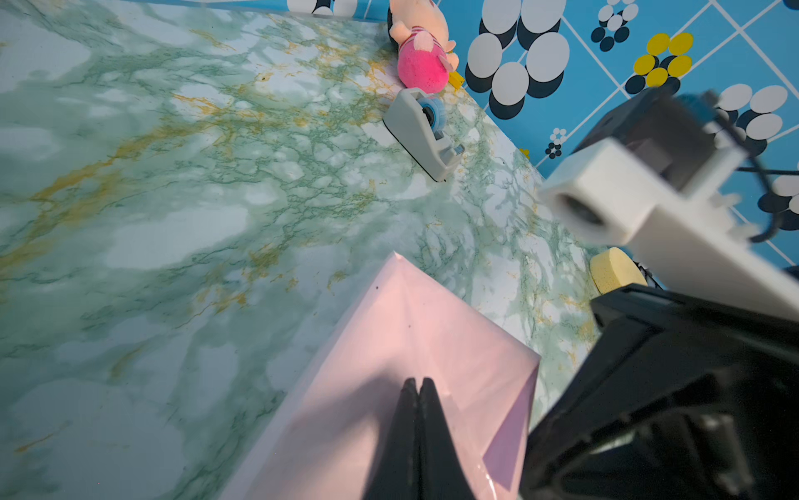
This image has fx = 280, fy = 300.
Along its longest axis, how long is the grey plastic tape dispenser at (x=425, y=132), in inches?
4.5

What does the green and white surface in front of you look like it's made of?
Marble or a marble-patterned covering

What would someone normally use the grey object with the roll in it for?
It is normally used to hold a roll of tape and cut off pieces of it.

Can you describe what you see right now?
I see a pale pink, open-looking object on a green and white marbled surface, with a tape dispenser, a plush toy and a yellow object further back near a blue wall with flower patterns, and parts of a gripper at the edge.

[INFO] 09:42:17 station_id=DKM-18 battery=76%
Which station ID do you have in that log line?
DKM-18

